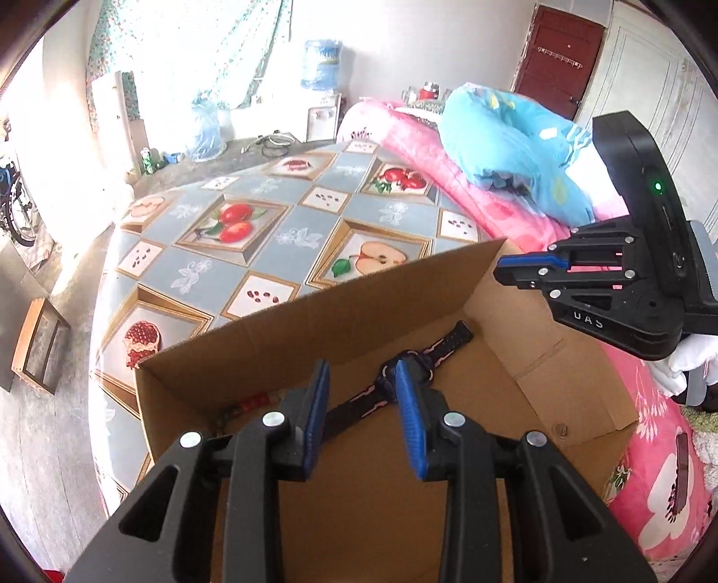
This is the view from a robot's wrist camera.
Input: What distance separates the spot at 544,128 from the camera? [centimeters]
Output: 48.1
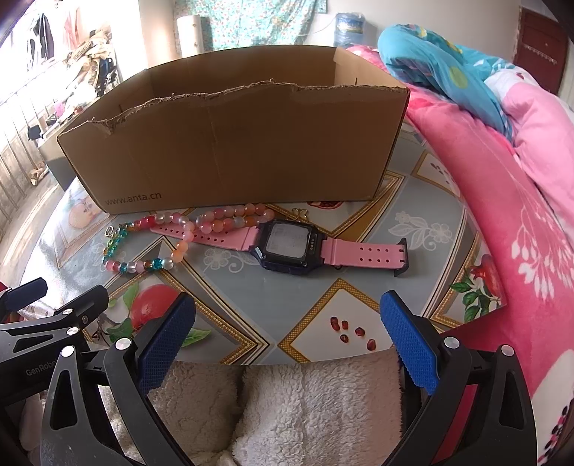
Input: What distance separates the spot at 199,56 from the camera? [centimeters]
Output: 24.5
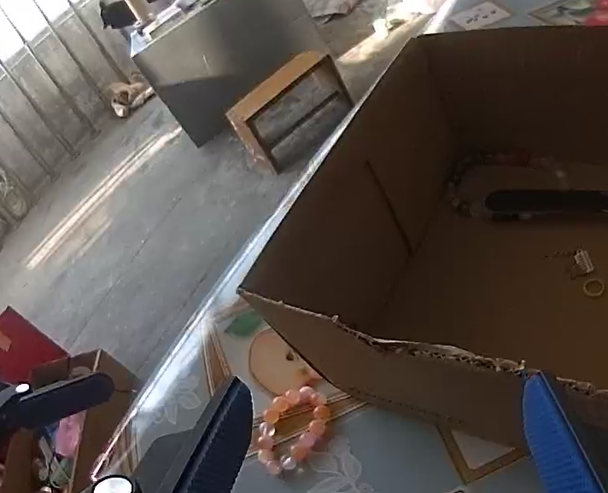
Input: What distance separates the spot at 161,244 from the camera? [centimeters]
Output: 145.4
